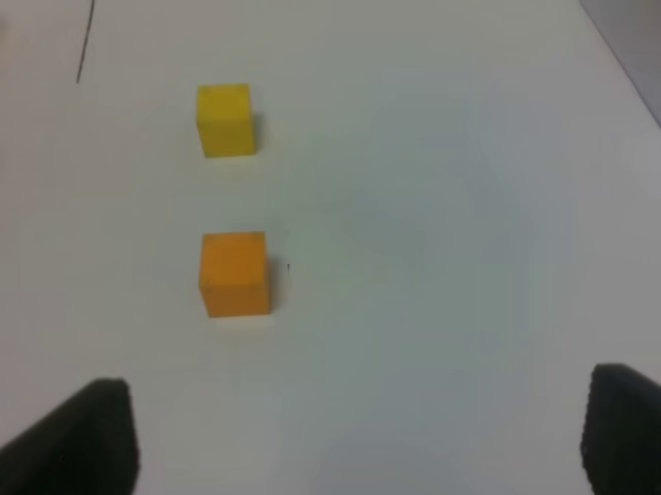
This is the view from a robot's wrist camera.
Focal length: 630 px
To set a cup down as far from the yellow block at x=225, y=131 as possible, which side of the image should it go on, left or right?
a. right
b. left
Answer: a.
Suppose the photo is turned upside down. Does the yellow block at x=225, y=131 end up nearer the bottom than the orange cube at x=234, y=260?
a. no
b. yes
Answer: b.
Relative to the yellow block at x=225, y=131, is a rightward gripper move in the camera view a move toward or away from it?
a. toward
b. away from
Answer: b.
